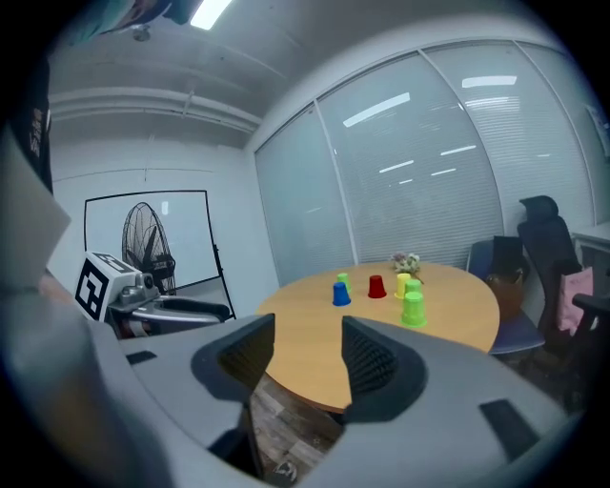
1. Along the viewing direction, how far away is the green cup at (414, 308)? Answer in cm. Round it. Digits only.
30
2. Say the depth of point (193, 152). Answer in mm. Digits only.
1406
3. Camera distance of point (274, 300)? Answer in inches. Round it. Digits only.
28
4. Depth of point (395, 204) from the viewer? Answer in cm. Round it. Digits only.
90
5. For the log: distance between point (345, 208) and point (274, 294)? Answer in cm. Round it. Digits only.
84
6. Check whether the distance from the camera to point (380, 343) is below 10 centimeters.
Yes
